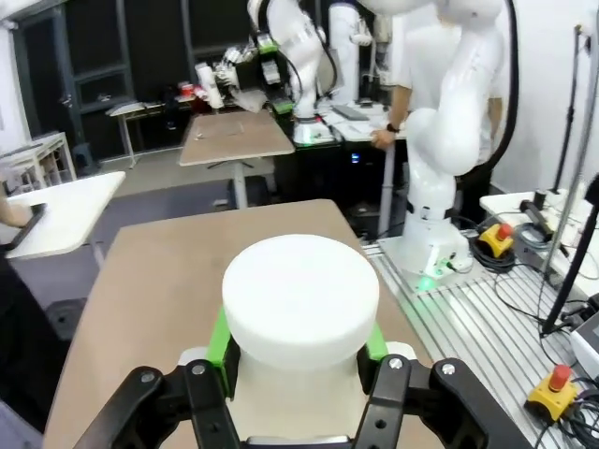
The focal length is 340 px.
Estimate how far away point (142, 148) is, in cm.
421.4
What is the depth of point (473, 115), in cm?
58.7
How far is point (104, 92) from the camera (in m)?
3.922
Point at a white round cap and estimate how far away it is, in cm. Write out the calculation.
Pixel: (300, 294)
Endpoints: (224, 302), (377, 302)
Apparent size = 377 - 224 = 153 px
Actual size ~ 4.9 cm
Depth = focal length * actual size / apparent size = 340 * 4.9 / 153 = 10.9 cm
